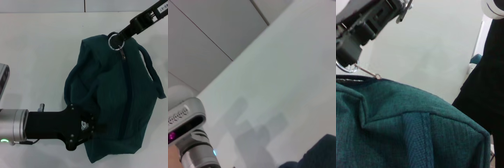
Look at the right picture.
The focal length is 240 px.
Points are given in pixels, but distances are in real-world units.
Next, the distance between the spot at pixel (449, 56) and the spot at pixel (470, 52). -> 14 cm.
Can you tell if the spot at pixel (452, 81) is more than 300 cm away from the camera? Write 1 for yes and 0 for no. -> 0
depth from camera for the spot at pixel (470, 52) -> 152 cm.
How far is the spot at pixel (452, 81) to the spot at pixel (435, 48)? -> 24 cm.
